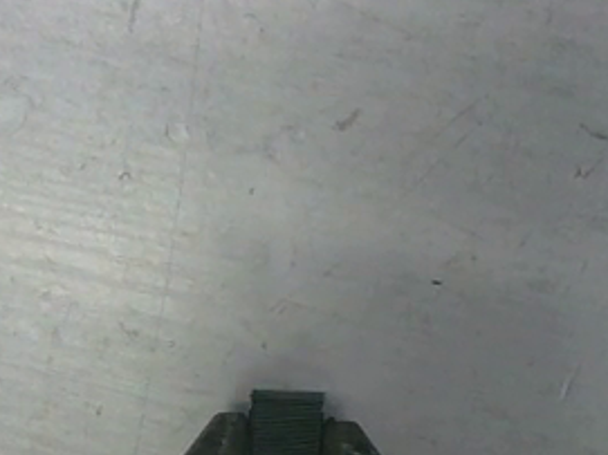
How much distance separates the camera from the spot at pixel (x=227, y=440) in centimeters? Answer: About 12.7 cm
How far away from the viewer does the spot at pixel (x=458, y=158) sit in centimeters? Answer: About 13.6 cm
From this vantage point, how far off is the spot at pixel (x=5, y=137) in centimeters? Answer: About 13.8 cm
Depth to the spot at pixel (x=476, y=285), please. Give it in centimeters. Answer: About 14.0 cm
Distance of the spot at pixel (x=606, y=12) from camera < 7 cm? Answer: Nope
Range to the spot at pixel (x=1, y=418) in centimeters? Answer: About 15.0 cm
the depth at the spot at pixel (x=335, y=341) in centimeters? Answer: About 14.3 cm
